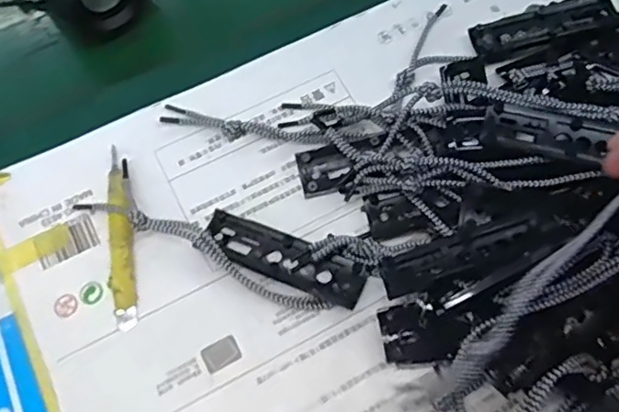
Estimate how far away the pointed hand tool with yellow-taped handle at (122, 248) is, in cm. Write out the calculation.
Edge pixels: (115, 146), (125, 329)
True size ≈ 10.9 cm
Size in pixels = √((125 - 115)² + (329 - 146)²) = 183 px
Focal length ≈ 630 px
Distance from the camera = focal length × true size / size in pixels = 630 × 10.9 / 183 = 37.5 cm
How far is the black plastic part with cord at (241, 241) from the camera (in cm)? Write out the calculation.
Edge pixels: (74, 207), (359, 297)
True size ≈ 17.4 cm
Size in pixels = √((359 - 74)² + (297 - 207)²) = 299 px
Distance from the camera = focal length × true size / size in pixels = 630 × 17.4 / 299 = 36.7 cm
